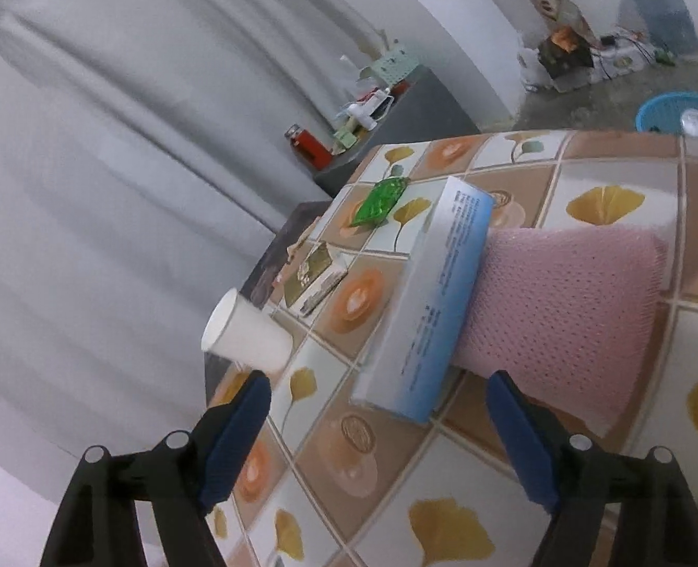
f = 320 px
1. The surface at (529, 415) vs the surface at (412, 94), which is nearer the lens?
the surface at (529, 415)
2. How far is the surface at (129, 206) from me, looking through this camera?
82.9 centimeters
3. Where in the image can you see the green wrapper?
(381, 200)
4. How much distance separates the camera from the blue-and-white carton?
13.1 centimeters
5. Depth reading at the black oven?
no black oven in this image
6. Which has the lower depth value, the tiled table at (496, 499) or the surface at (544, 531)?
the surface at (544, 531)
